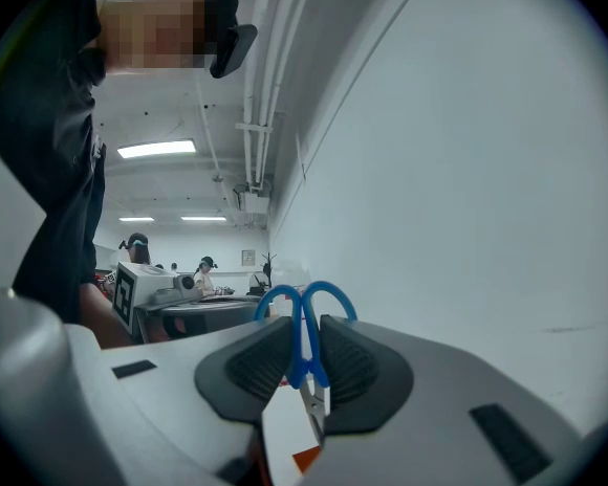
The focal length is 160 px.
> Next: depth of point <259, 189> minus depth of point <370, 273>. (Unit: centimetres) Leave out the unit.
210.6
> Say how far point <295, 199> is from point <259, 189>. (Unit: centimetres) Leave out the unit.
124.8
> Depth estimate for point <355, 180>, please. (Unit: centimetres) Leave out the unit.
65.6
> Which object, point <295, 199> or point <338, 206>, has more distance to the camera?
point <295, 199>
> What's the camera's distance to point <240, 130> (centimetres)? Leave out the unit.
213.5
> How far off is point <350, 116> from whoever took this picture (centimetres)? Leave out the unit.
63.2
